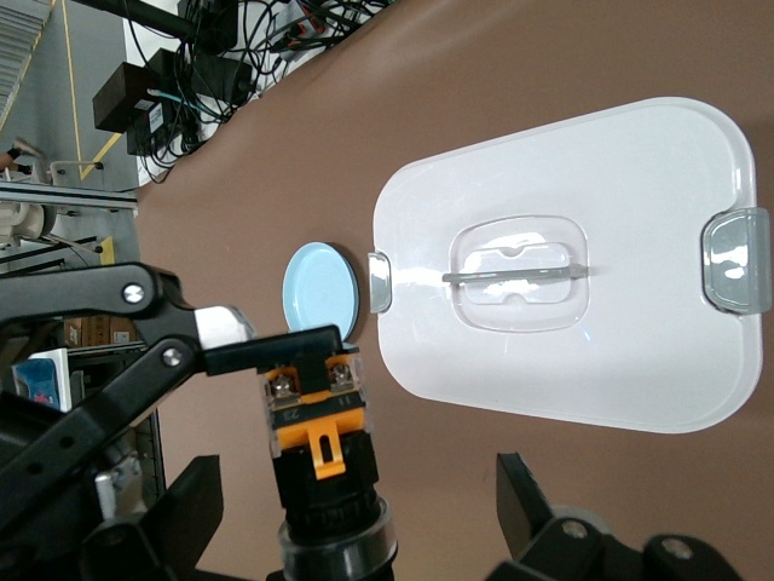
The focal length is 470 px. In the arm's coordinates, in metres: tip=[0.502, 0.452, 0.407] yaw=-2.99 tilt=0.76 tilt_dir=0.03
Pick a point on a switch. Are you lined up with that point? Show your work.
Switch: pixel (318, 449)
Spot straight below the gripper: (359, 462)
Error right in the picture: about 0.010 m, after correcting for the viewing angle (in raw pixels, the point is left of the landing spot)
Error up in the picture: about 0.014 m
Picture right, in the arm's axes = (cos(yaw), sin(yaw)) = (cos(-2.99), sin(-2.99)) = (-0.989, -0.151)
Picture up, in the arm's axes = (-sin(yaw), cos(yaw)) = (0.151, -0.989)
Move = error right * picture right + error up * picture up = 0.010 * (-0.989, -0.151) + 0.014 * (0.151, -0.989) = (-0.008, -0.015) m
New position = tip + move = (0.502, 0.452) + (-0.008, -0.015) = (0.494, 0.437) m
Length of the move = sqrt((-0.008)^2 + (-0.015)^2) = 0.017 m
Lined up (within 0.02 m)? 0.017 < 0.02, so yes
